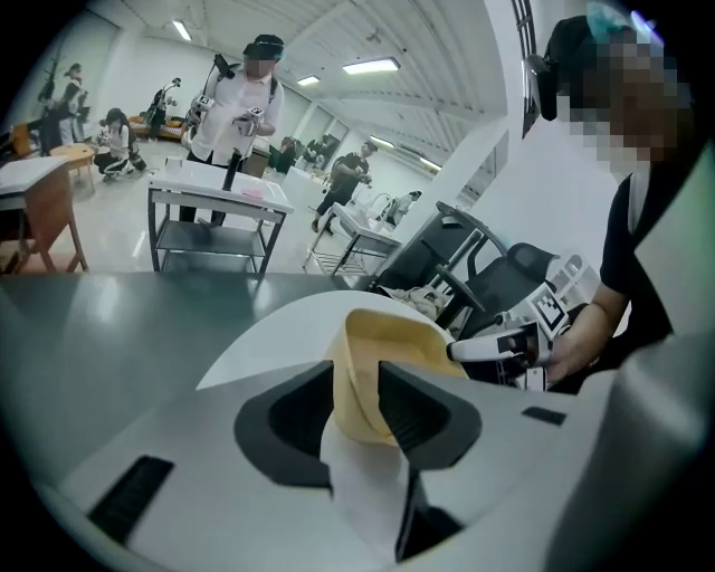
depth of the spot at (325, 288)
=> 1.300 metres
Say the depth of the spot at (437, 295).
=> 0.823 metres
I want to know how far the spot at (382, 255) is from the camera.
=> 1.782 metres
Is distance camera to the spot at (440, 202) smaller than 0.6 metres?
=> nope
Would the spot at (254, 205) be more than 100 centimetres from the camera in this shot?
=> nope
